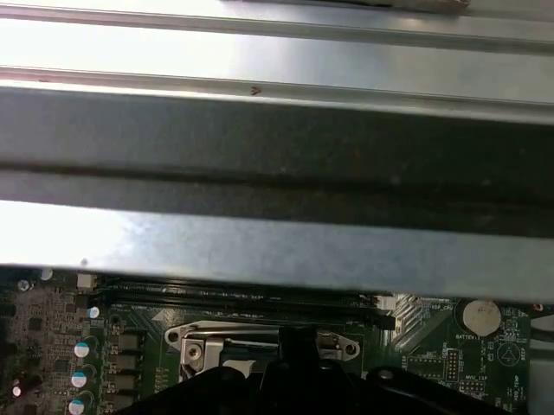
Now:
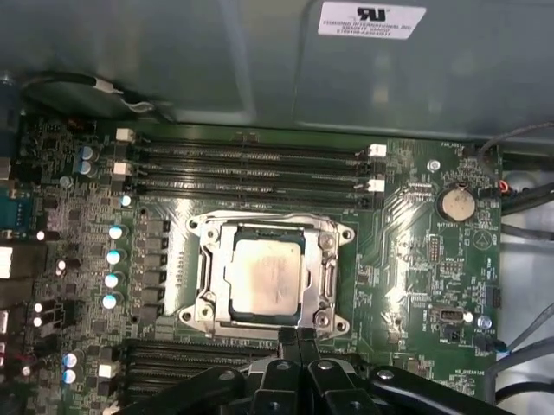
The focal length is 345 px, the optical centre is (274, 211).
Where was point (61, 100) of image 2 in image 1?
hidden
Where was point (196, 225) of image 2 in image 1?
[176, 337]
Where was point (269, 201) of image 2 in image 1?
[261, 312]
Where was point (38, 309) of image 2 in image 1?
out of view
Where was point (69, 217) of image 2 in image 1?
[29, 326]
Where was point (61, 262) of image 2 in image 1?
[17, 386]
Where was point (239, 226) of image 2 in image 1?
[226, 341]
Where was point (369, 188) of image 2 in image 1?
[377, 304]
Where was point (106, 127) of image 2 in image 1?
hidden
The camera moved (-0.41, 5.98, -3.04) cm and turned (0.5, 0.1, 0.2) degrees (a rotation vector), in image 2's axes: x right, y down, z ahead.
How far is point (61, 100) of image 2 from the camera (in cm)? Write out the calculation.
Same point in image 1: hidden, so can't triangulate
Depth ~ 18.7 cm
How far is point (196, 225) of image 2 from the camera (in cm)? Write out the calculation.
Same point in image 1: (176, 337)
Lens distortion: small
With the camera's turn undone = (176, 337) rotated by (-0.5, -0.1, -0.2) degrees = (175, 341)
Parallax in y = 341 - 225 = 116 px
Pixels from centre = 341 - 211 = 130 px
Depth = (focal length * move down - pixels from centre * move ahead) / parallax = (345 * 5.98 - 130 * (-3.04)) / 116 = (2063.1 - (-395.2)) / 116 = 2458.3 / 116 = 21.2 cm
